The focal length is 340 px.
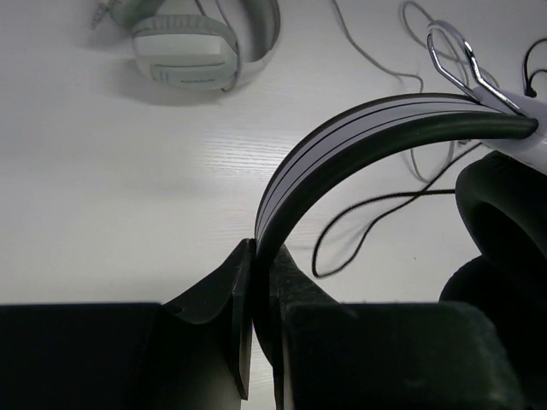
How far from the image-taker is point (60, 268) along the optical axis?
0.362 metres

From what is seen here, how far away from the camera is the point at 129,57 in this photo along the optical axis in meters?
0.399

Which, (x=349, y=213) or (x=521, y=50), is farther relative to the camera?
(x=521, y=50)

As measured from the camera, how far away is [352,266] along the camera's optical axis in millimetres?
478

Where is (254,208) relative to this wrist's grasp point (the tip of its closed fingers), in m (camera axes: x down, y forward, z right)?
(-0.017, 0.287, -0.022)

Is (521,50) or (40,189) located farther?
(521,50)

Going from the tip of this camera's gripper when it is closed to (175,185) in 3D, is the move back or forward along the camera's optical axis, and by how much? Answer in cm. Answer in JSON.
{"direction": "forward", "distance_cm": 25.8}

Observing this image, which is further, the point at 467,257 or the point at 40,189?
the point at 467,257

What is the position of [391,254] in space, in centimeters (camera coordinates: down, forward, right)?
(6.6, 50.0, 17.4)

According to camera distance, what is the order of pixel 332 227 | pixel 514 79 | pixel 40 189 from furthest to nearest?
pixel 514 79 > pixel 332 227 > pixel 40 189

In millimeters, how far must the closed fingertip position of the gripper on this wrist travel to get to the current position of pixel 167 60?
274

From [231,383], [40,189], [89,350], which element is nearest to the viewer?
[89,350]

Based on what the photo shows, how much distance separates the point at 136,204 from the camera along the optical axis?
391 millimetres

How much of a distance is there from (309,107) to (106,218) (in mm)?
302

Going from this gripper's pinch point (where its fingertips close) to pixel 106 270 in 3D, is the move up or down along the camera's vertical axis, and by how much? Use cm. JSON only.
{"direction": "down", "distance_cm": 5.2}

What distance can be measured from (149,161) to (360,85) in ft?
1.062

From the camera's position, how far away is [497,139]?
104 millimetres

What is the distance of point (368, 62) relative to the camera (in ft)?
1.673

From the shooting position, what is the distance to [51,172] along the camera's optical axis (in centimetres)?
36.5

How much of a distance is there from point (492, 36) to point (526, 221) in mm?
655

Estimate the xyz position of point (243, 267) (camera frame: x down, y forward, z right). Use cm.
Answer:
(1.8, 10.6, -1.0)

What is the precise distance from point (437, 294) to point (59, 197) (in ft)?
1.763

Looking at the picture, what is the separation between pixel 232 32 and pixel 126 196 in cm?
21.9

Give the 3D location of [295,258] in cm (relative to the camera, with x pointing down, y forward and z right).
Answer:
(6.5, 45.1, 2.6)

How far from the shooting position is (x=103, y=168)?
15.05 inches

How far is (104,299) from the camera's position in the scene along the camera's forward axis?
0.374 meters

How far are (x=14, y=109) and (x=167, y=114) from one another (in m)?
0.159
